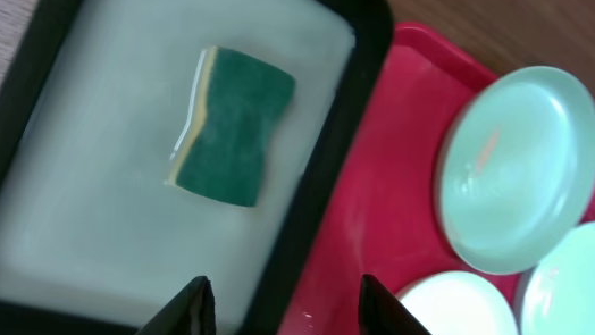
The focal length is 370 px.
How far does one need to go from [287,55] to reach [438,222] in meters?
0.194

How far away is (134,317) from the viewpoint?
23.7 cm

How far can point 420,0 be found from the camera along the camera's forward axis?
30.1 cm

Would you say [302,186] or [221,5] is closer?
[221,5]

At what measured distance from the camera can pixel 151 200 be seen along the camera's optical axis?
0.768 ft

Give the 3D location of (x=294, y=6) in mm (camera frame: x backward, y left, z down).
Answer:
(-257, 2, -113)

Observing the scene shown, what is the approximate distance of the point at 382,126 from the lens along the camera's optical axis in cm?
29.5

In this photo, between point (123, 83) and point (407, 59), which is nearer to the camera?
point (123, 83)

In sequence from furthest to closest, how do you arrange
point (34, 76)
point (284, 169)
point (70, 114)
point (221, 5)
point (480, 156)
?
point (480, 156), point (284, 169), point (221, 5), point (70, 114), point (34, 76)

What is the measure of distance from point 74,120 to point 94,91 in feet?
0.069

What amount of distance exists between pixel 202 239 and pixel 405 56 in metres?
0.209

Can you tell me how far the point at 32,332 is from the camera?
0.208 metres

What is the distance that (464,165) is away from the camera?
328mm

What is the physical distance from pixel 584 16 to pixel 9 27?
1.618 ft

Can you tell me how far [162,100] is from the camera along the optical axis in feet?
0.755

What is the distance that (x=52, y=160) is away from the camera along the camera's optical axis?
210 millimetres

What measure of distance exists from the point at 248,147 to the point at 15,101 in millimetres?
123

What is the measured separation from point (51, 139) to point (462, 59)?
30.0cm

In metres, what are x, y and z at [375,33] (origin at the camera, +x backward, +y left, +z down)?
(-0.256, -0.054, -0.093)

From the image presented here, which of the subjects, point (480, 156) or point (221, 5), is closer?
point (221, 5)

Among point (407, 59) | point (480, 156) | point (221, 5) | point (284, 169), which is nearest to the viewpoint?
point (221, 5)

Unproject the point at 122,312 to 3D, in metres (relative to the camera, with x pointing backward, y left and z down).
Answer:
(-0.234, 0.113, 0.094)

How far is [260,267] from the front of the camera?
0.873ft
